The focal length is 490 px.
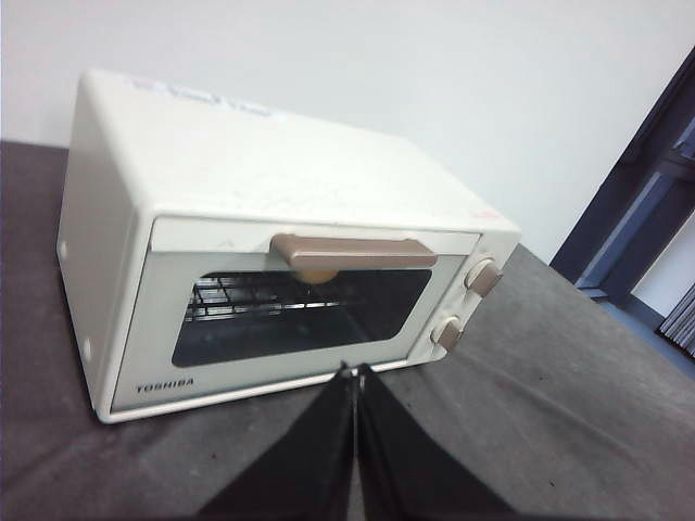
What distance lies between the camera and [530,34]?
1.003 meters

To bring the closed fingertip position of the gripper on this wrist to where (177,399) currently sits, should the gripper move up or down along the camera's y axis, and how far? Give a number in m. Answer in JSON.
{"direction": "down", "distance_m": 0.076}

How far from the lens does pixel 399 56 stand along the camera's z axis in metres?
0.862

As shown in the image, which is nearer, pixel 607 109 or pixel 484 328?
pixel 484 328

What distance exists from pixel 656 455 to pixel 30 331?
0.717 meters

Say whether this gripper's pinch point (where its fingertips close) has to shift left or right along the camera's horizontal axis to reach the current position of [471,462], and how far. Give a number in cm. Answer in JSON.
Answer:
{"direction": "right", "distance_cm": 11.4}

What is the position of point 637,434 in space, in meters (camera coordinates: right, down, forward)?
(0.374, 0.230, 0.656)

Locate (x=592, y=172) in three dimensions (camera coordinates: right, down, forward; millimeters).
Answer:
(726, -274, 1520)

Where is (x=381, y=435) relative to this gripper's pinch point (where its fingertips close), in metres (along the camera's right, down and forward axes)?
(0.003, 0.000, -0.039)

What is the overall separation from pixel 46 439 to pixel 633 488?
584mm

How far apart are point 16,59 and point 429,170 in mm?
513

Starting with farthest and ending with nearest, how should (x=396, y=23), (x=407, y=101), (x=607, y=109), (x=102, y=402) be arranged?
(x=607, y=109)
(x=407, y=101)
(x=396, y=23)
(x=102, y=402)

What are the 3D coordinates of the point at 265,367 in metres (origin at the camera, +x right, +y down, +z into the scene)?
(-0.075, 0.089, 0.414)

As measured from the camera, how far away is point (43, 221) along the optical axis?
54.2 centimetres

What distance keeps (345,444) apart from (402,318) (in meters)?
0.392

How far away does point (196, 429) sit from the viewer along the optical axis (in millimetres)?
401

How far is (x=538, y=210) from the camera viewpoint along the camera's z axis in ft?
4.868

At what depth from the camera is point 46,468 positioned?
33.1cm

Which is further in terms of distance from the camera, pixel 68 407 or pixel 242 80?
pixel 242 80

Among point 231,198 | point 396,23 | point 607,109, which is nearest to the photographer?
point 231,198

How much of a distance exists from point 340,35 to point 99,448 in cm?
66.3

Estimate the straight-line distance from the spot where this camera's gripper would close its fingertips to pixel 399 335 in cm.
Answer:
38.1

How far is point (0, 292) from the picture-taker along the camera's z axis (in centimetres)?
43.9

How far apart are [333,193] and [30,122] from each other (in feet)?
1.670

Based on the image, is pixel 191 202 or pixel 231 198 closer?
pixel 191 202

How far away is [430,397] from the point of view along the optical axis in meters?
0.549

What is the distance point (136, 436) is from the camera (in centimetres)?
37.5
